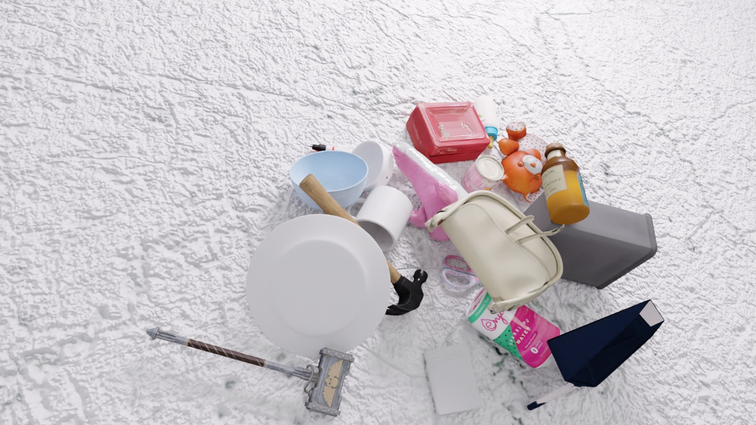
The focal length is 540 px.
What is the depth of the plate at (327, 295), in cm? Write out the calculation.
Endpoints: (246, 286), (391, 286)
Actual size ≈ 24.2 cm
Size in pixels = 391 - 246 = 145 px
Distance = focal length × actual size / size in pixels = 540 × 24.2 / 145 = 90.1 cm
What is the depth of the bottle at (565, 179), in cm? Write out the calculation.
Endpoints: (551, 143), (572, 224)
Actual size ≈ 15.3 cm
Size in pixels = √((572 - 551)² + (224 - 143)²) = 84 px
Distance = focal length × actual size / size in pixels = 540 × 15.3 / 84 = 98.4 cm
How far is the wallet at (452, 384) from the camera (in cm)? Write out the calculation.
Endpoints: (444, 346), (459, 412)
Actual size ≈ 11.9 cm
Size in pixels = √((459 - 444)² + (412 - 346)²) = 68 px
Distance = focal length × actual size / size in pixels = 540 × 11.9 / 68 = 94.5 cm
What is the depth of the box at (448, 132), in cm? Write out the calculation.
Endpoints: (408, 132), (486, 132)
Actual size ≈ 17.5 cm
Size in pixels = 486 - 408 = 78 px
Distance = focal length × actual size / size in pixels = 540 × 17.5 / 78 = 121.2 cm
